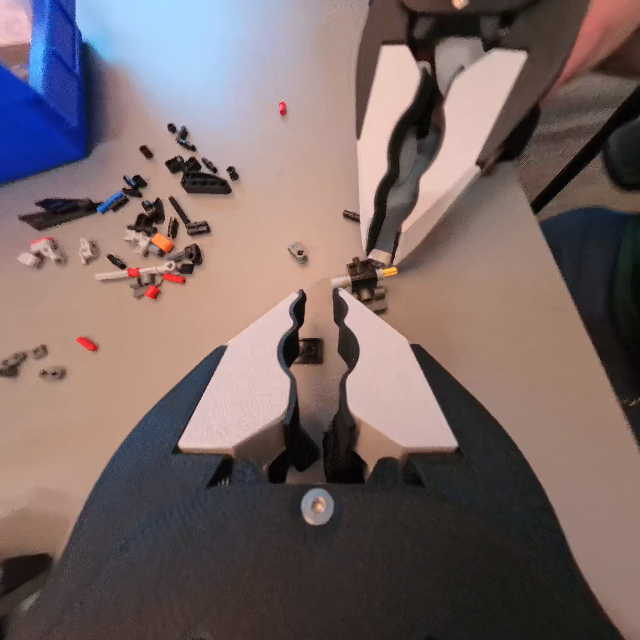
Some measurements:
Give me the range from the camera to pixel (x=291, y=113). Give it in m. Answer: The camera is 0.232 m from pixel (x=291, y=113).
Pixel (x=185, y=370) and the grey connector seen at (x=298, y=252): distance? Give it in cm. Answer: approx 10.8 cm
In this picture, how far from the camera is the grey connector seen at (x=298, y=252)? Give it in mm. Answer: Approximately 185 mm.
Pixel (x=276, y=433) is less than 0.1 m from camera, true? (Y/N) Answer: Y
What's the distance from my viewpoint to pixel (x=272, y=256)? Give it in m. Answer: That's 0.194 m.
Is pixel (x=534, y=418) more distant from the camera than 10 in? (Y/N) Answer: N
